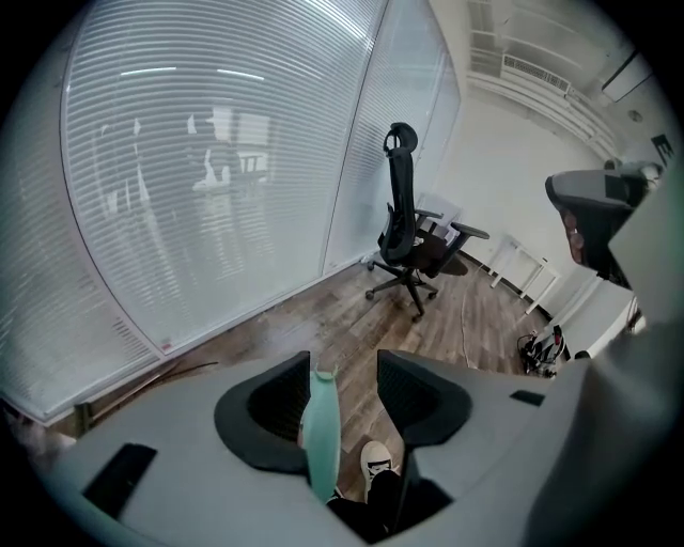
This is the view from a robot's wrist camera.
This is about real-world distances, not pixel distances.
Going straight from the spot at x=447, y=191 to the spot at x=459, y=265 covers 81.5 in.
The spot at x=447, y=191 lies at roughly 88.3 in from the camera.
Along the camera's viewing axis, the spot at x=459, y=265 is 37.2 in out.
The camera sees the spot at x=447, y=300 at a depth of 54.3 in.
